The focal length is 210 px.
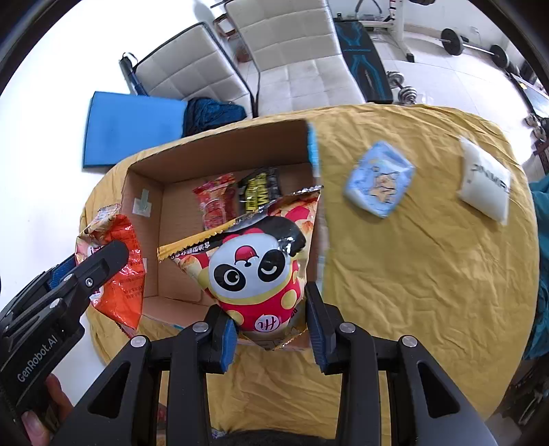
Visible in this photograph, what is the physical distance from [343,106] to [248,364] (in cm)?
47.5

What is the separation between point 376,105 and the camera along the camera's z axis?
29.1 cm

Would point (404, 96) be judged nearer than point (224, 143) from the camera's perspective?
No

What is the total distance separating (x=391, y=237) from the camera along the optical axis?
0.868 feet

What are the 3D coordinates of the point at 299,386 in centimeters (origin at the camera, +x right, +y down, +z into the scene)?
(4.5, 24.8, 27.4)

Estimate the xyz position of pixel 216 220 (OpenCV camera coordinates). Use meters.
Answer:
(-0.084, -0.020, 0.314)

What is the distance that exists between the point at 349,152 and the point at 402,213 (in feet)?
0.401

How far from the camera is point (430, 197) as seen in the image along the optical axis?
0.247 m

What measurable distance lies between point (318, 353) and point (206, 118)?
85.4cm

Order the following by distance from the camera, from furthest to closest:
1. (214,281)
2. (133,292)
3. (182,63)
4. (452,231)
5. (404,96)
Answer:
(404,96) → (182,63) → (452,231) → (133,292) → (214,281)

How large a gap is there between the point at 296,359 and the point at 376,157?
1.041ft

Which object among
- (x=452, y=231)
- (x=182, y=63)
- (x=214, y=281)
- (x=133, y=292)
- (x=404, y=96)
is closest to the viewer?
(x=214, y=281)

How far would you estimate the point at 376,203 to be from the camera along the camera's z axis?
256 millimetres

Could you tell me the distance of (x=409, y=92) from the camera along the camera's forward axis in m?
0.822

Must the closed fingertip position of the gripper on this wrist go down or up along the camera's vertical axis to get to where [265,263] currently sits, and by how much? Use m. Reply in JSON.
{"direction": "up", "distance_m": 0.024}

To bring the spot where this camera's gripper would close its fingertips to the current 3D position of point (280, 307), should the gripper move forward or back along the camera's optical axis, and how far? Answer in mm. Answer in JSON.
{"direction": "back", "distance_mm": 41}

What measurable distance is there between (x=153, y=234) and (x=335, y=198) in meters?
0.340

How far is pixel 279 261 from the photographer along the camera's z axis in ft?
0.278

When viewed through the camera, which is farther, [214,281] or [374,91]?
[374,91]

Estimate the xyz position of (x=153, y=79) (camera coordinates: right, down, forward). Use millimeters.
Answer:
(-484, -631, 592)

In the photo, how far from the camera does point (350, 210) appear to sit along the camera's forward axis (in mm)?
287

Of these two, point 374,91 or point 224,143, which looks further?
point 374,91

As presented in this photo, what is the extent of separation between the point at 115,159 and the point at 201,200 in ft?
1.618

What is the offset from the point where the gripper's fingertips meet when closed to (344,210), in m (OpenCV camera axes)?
(0.103, -0.069, 0.161)

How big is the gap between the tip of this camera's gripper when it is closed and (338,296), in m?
0.183

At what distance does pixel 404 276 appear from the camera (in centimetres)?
25.1

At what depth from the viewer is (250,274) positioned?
0.272ft
